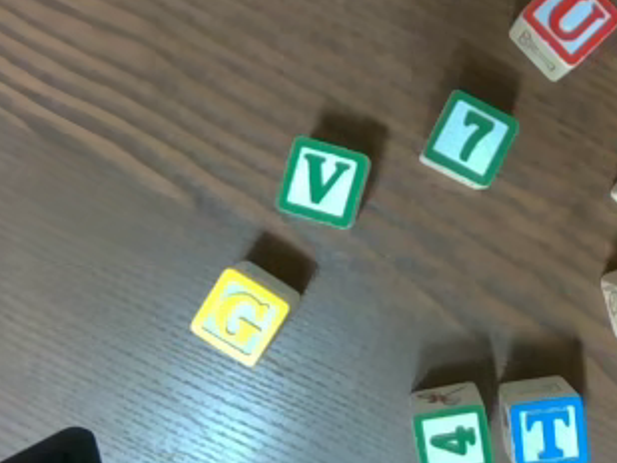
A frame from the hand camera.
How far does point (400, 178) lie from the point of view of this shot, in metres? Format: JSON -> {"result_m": 0.283}
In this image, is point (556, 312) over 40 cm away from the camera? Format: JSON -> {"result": false}
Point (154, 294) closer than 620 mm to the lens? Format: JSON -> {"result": true}
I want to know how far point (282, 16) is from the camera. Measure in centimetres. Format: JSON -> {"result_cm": 28.7}
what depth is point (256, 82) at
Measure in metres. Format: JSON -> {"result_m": 0.290}
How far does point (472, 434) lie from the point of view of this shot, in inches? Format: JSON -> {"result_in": 10.0}
